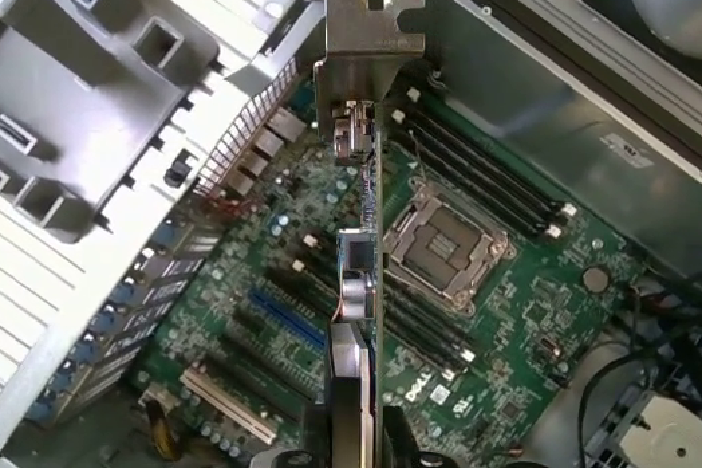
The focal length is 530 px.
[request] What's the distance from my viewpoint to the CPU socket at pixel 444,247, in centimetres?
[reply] 41.0
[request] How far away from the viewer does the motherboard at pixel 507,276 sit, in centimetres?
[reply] 41.2
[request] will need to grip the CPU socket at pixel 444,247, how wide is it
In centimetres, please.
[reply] 8.1
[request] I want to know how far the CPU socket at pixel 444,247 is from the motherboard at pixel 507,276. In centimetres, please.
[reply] 5.5
